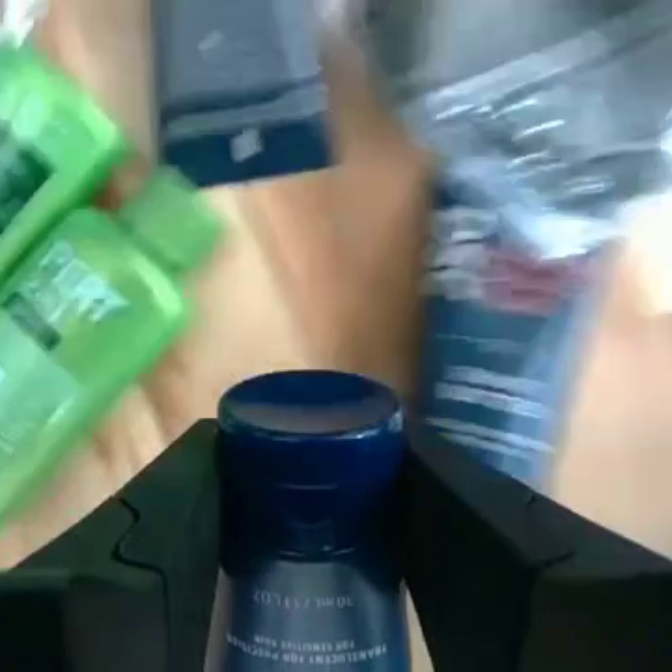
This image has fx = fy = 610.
The round cap at column 308, row 415 is the target. How far do I shift sideways and vertically to align, in centimeters?
Answer:
left by 0.2 cm, up by 1.3 cm
The dark blue tube at column 308, row 544 is the target. How far do I shift sideways and vertically to align, in centimeters?
Answer:
left by 0.3 cm, down by 0.2 cm
